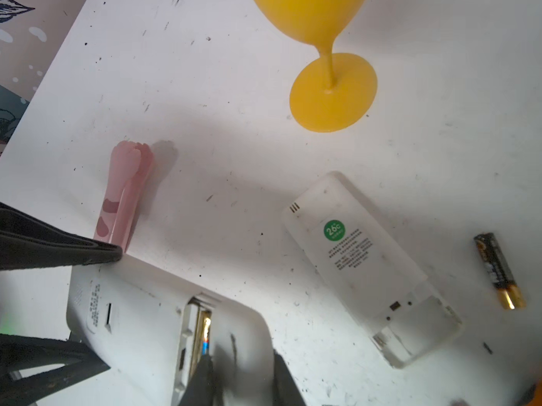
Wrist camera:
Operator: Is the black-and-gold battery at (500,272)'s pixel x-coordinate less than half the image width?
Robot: no
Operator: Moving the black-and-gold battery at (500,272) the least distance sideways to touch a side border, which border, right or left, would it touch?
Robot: right
